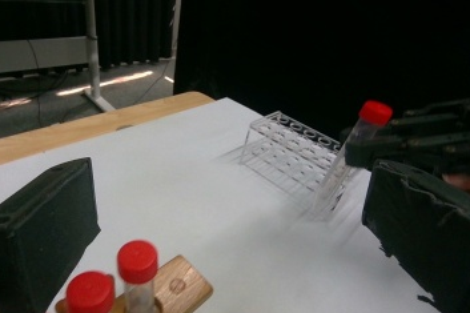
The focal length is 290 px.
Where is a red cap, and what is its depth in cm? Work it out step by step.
Pixel: (136, 253)
Edge pixels: (137, 240), (137, 283)
Apparent size = 283 − 240 = 43 px
Real size ≈ 2.1 cm
Depth = focal length × real size / apparent size = 290 × 2.1 / 43 = 14.2 cm
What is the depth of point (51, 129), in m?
0.49
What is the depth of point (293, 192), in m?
0.42
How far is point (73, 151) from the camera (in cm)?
42.3
